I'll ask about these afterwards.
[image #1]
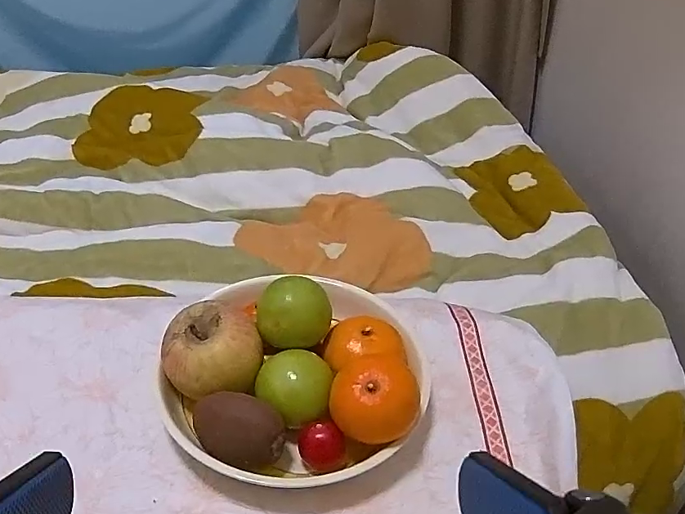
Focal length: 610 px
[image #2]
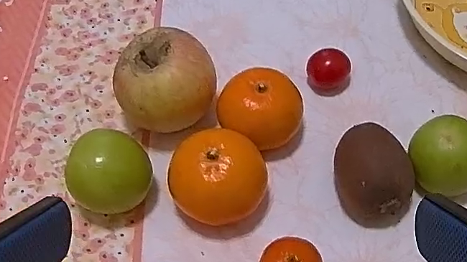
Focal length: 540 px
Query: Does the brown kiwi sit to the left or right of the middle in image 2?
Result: right
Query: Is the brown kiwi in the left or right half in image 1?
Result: left
